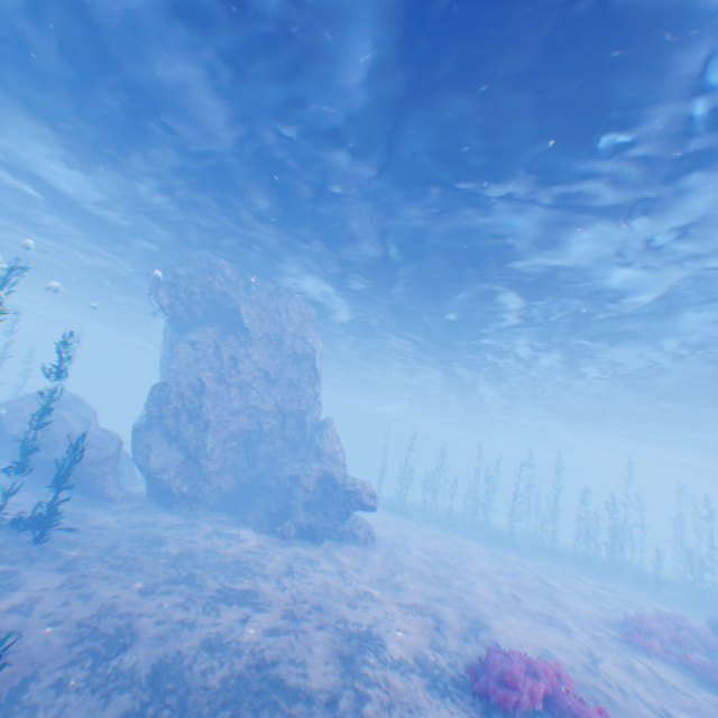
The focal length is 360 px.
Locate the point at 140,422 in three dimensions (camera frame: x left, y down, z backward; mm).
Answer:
(9848, 2861, -16203)

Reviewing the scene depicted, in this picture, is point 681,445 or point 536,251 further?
point 681,445

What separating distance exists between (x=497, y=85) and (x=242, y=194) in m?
9.76

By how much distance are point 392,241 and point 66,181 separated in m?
14.8

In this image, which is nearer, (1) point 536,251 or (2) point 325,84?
(2) point 325,84

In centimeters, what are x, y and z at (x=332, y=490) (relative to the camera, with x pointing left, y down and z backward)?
(122, 611, -1664)

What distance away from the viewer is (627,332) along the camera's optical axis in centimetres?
1783

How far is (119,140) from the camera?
12812mm

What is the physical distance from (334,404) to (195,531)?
5690 cm

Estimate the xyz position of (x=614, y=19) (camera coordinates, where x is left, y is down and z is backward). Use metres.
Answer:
(-4.78, -6.35, -6.72)

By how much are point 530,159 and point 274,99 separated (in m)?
7.24

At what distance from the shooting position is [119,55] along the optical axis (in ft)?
31.7

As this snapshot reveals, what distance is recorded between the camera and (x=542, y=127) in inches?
353

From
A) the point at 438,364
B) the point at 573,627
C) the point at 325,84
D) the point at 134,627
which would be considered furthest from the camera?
the point at 438,364

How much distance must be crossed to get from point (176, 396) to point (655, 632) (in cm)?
2115

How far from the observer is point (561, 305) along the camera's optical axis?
16.8 meters

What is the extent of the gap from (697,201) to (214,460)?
19674mm

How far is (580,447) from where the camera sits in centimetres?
5384

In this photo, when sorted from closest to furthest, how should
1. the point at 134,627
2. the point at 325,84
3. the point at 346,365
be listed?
the point at 134,627 → the point at 325,84 → the point at 346,365

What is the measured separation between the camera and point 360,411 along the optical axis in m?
71.4

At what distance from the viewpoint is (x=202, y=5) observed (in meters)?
8.03

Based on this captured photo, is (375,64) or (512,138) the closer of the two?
(375,64)

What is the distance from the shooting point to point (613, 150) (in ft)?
30.0
